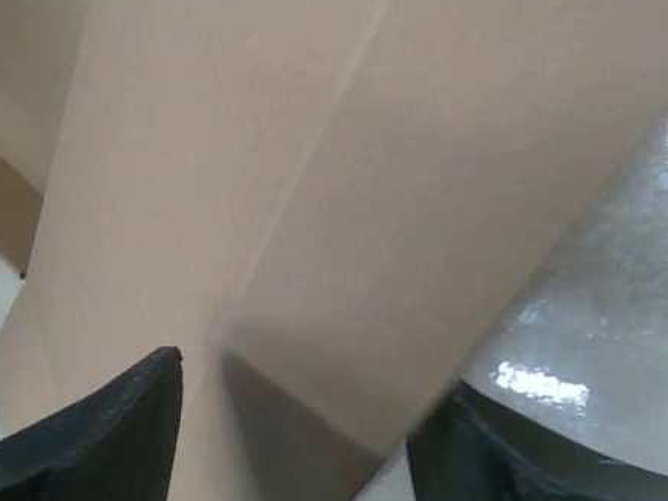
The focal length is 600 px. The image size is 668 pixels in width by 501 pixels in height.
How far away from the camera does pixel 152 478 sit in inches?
4.32

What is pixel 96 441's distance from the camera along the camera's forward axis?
0.081 metres

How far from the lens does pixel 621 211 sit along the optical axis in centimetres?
24.9

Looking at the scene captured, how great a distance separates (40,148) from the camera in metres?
0.387

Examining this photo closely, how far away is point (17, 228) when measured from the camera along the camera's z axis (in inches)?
14.74

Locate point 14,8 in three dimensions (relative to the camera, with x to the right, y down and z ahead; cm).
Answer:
(-20.0, -15.1, 36.5)

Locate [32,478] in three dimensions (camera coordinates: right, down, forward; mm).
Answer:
(-34, 25, 63)

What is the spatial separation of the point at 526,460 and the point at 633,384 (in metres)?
0.203

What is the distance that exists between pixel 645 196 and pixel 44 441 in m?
0.237

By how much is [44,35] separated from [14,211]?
0.374 feet

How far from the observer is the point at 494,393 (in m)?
0.276

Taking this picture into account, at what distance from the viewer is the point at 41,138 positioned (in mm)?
384

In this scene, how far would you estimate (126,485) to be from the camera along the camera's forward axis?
0.307ft

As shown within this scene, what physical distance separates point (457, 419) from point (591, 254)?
7.16 inches

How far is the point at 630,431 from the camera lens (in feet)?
0.825

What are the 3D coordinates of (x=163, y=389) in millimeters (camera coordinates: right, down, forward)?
(-35, 29, 120)
